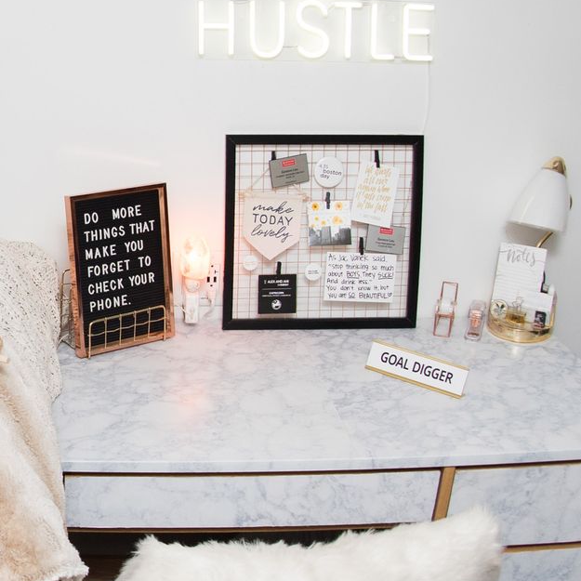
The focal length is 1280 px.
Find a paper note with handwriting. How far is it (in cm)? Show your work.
Pixel: (359, 277)
Endpoints: (325, 278), (394, 276)
Apparent size = √((394 - 325)² + (278 - 276)²) = 69 px
Actual size ≈ 13.3 cm
Depth = focal length × actual size / apparent size = 1280 × 13.3 / 69 = 246.7 cm
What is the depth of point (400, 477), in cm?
213.5
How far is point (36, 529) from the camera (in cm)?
181.6
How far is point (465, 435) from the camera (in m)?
2.176
